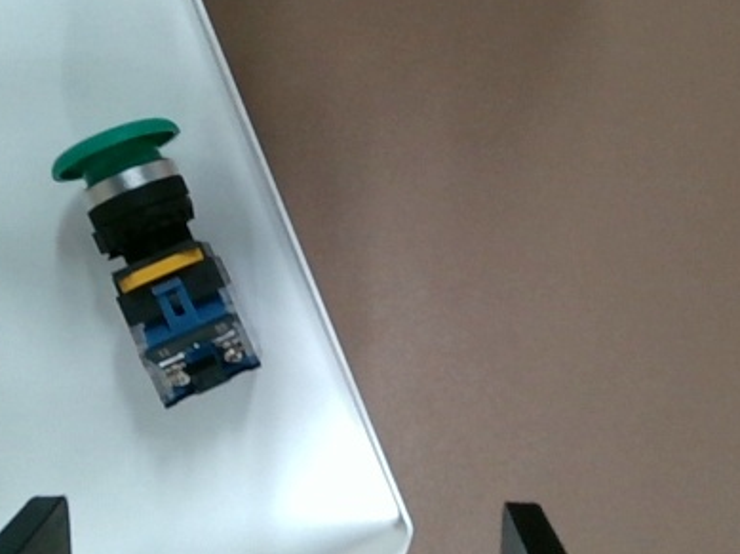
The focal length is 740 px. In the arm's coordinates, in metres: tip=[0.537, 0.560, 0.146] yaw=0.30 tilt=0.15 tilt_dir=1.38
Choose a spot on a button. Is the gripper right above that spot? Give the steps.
Button: at (151, 257)
Going straight down, the gripper lands at: (289, 433)
Offset right in the image ≈ -0.039 m
Offset up in the image ≈ 0.059 m
Image right, in the arm's axes = (cos(yaw), sin(yaw)) = (cos(0.30), sin(0.30)) = (0.955, 0.296)
Image up, in the arm's axes = (-sin(yaw), cos(yaw)) = (-0.296, 0.955)
Move = offset right × image right + offset up × image up = -0.039 × (0.955, 0.296) + 0.059 × (-0.296, 0.955) = (-0.055, 0.045) m
New position = tip + move = (0.537, 0.560) + (-0.055, 0.045) = (0.482, 0.605) m
Distance to move = √((-0.055)² + 0.045²) = 0.071 m
Lined up (within 0.02 m)? 0.071 ≥ 0.02, so no
